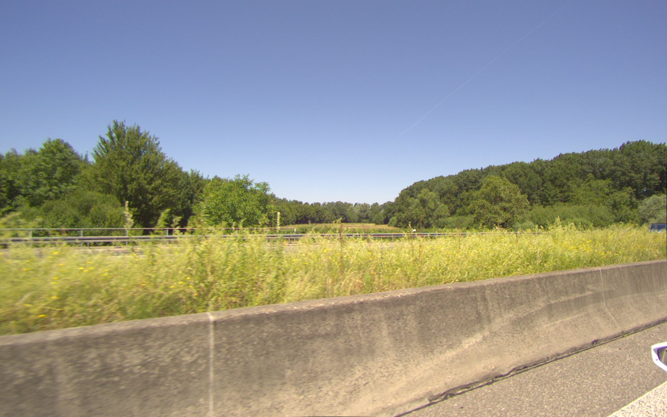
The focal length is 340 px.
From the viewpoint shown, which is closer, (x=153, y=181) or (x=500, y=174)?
(x=153, y=181)

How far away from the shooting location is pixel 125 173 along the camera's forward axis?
32833 mm

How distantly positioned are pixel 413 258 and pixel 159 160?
36.1 m

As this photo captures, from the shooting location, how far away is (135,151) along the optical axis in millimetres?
35209

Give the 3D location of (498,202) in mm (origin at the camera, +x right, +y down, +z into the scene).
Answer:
(34657, -1857, 72978)

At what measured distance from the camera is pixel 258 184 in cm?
2819

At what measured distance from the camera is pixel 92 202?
2149cm

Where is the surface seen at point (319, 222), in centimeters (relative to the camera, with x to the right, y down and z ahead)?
(-146, 102, 3095)

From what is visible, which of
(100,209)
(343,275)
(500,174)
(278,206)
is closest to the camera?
(343,275)

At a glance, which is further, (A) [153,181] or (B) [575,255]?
(A) [153,181]

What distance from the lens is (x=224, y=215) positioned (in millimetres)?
24872

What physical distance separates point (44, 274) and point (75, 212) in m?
22.5

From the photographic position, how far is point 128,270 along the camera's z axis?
295 cm

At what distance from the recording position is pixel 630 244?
6.86m

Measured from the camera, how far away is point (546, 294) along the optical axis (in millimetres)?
3954

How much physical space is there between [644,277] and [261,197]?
25.7 metres

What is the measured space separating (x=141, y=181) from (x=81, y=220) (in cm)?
1262

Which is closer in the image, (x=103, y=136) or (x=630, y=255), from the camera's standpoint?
(x=630, y=255)

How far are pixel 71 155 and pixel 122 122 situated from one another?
571 centimetres

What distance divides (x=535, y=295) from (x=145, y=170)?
37230mm

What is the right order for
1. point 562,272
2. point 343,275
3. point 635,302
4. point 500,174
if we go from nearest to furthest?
1. point 343,275
2. point 562,272
3. point 635,302
4. point 500,174

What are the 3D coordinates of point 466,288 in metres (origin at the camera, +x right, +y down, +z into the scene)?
(1.27, 0.73, 3.32)

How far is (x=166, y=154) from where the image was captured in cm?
3745
